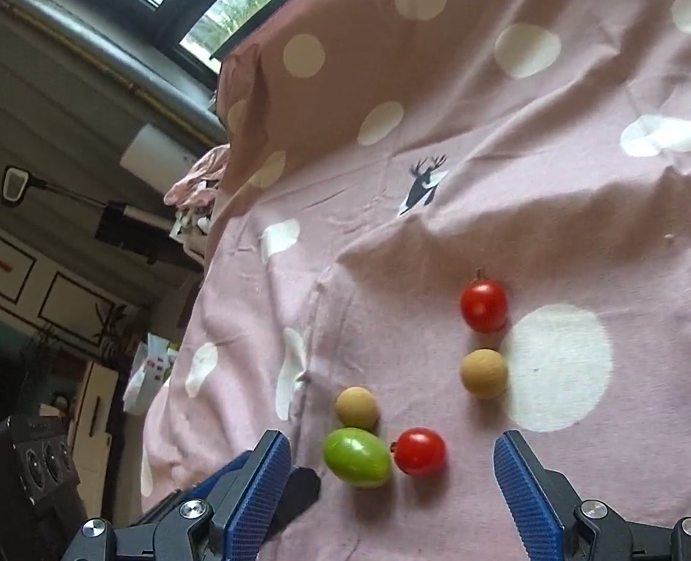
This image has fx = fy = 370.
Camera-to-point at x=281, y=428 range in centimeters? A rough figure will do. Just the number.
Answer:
25
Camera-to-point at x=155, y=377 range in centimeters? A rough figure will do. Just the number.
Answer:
89
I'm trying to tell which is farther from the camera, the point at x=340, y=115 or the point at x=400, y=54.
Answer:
point at x=340, y=115
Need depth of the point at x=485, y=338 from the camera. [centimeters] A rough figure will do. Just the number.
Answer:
20
